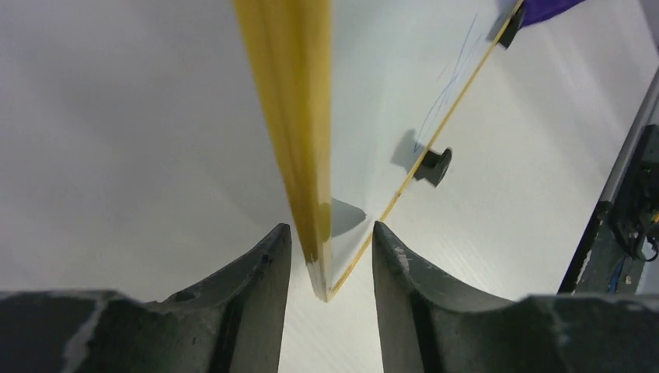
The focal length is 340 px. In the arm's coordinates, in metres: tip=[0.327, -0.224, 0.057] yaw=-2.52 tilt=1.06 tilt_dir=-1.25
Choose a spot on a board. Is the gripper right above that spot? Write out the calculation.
Board: pixel (413, 47)
Going straight down, the gripper lands at: (290, 227)
Gap right in the picture ≈ 0.093 m
Gap up in the picture ≈ 0.130 m
Picture right, in the arm's axes = (cos(yaw), sin(yaw)) = (cos(-2.52), sin(-2.52)) = (-0.813, -0.582)
Picture up, in the arm's axes = (-sin(yaw), cos(yaw)) = (0.582, -0.813)
Move = gap right × picture right + gap up × picture up = 0.093 × (-0.813, -0.582) + 0.130 × (0.582, -0.813) = (0.000, -0.160) m
New position = tip + move = (0.327, -0.224) + (0.000, -0.160) = (0.327, -0.384) m
Length of the move = √(0.000² + (-0.160)²) = 0.160 m
Lined up (within 0.02 m)? 0.160 ≥ 0.02, so no
